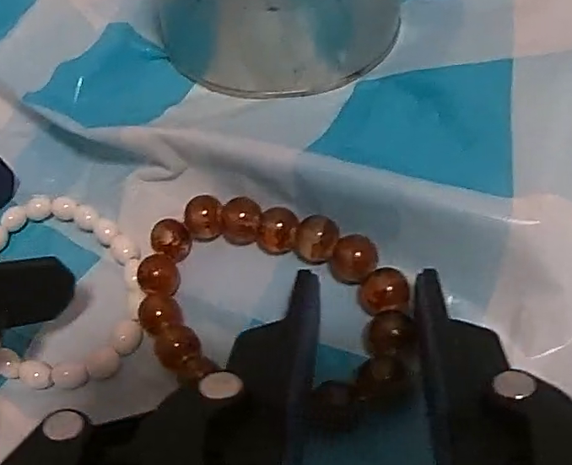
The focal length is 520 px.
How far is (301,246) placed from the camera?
13.5 cm

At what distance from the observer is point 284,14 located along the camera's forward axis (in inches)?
5.79

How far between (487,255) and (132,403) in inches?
3.80

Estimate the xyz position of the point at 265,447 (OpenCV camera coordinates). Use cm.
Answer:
(-0.4, 3.2, 7.3)

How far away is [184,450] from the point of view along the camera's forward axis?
0.069 meters

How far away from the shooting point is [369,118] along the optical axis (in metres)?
0.153

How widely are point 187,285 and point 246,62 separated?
0.075 metres

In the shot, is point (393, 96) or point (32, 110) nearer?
point (393, 96)

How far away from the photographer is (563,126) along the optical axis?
0.408 ft

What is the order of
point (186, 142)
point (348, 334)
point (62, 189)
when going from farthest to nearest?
1. point (62, 189)
2. point (186, 142)
3. point (348, 334)

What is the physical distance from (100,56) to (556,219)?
6.69 inches

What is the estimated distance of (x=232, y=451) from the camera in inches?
2.86

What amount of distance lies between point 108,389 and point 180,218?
5.4 cm

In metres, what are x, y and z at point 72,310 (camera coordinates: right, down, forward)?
(-0.063, 0.024, 0.143)

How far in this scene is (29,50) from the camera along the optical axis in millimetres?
191

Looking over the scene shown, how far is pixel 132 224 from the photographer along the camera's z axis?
15.5cm

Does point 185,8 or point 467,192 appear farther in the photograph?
point 185,8

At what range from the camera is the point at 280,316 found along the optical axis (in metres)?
0.133

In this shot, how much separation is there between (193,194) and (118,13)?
104mm

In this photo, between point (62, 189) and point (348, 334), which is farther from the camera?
point (62, 189)

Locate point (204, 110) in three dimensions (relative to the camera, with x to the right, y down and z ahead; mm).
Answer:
(-28, -40, 167)

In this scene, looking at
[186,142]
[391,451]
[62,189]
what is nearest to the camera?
[391,451]

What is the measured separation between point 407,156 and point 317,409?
0.070 metres
